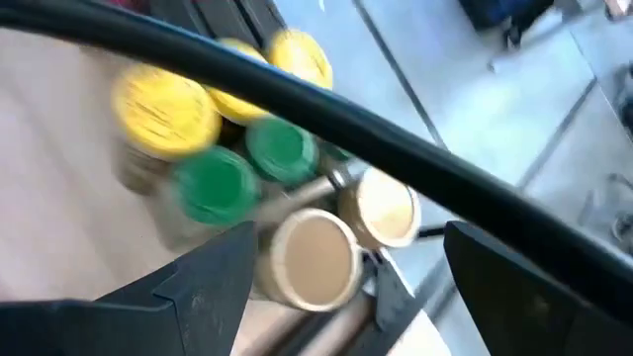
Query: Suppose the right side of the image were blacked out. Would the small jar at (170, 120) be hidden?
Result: no
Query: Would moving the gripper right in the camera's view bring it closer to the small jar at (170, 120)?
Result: no
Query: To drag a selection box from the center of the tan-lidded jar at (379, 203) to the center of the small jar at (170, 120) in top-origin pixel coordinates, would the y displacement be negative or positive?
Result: negative
